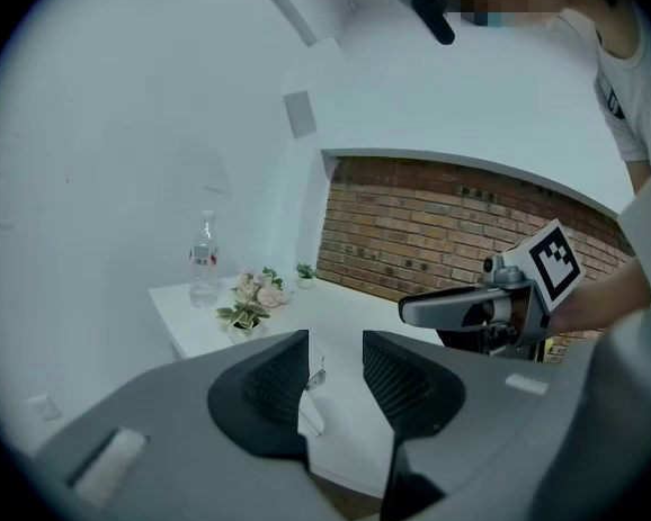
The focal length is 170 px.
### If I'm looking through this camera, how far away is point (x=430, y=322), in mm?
Depth: 145 mm.

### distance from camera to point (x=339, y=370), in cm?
26.4 cm.

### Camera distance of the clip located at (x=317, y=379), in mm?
About 236 mm.

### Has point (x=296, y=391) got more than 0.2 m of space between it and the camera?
no

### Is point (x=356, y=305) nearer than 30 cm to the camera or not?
no

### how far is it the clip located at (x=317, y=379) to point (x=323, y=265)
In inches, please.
approx 30.2 in

